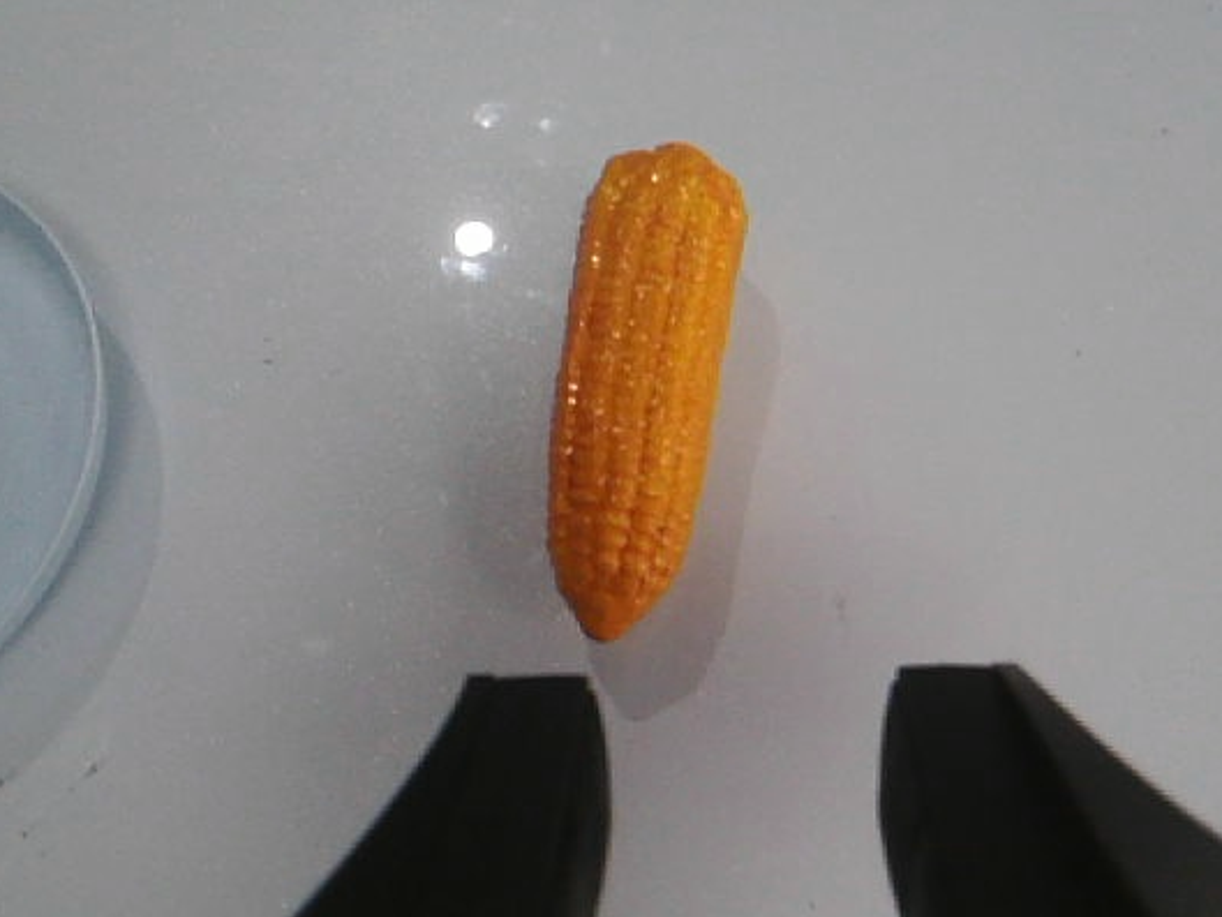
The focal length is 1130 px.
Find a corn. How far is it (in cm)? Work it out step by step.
Pixel: (661, 243)
Opposite edges: (593, 638), (677, 144)
Span in pixels = √((677 - 593)² + (638 - 144)²) = 501 px
Physical span ≈ 13.8 cm
Distance from the camera = focal length × physical span / span in pixels = 1130 × 13.8 / 501 = 31.1 cm
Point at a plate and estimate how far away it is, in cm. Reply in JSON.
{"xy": [45, 368], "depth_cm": 33.7}
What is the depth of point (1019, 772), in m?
0.10
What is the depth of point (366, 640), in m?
0.31
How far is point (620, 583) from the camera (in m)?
0.29
